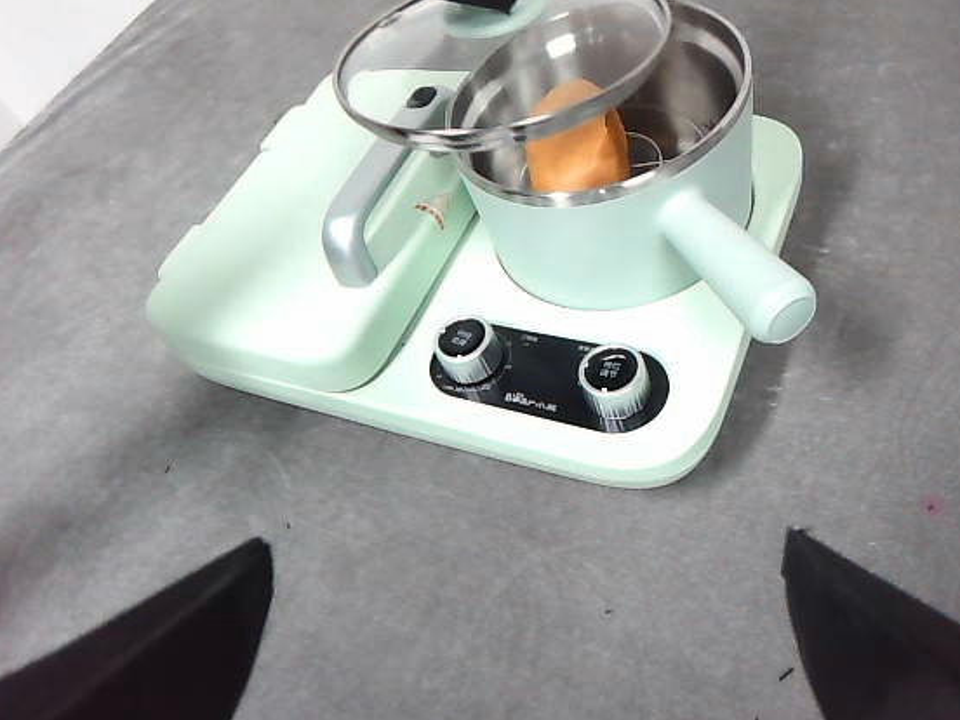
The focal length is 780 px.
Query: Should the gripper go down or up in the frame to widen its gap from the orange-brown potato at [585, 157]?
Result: down
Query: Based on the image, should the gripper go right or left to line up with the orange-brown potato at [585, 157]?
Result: right
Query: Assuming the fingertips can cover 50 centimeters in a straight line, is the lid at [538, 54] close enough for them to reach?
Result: yes
